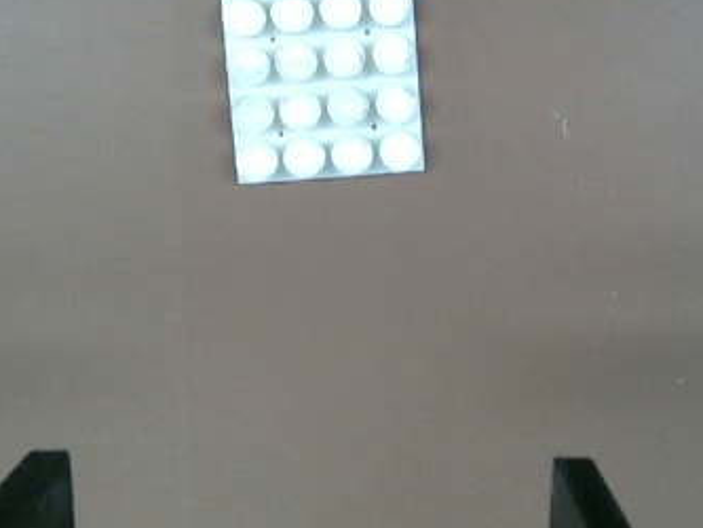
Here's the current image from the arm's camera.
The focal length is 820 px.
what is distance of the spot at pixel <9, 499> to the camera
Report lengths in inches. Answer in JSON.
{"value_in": 6}
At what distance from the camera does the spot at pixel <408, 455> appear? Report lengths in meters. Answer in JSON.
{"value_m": 0.59}
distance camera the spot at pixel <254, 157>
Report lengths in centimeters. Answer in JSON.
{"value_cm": 55}
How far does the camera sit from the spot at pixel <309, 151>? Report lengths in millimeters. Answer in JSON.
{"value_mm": 546}
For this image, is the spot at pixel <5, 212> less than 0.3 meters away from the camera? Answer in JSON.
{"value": false}
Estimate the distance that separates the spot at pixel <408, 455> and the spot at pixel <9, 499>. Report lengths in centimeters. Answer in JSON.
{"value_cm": 46}
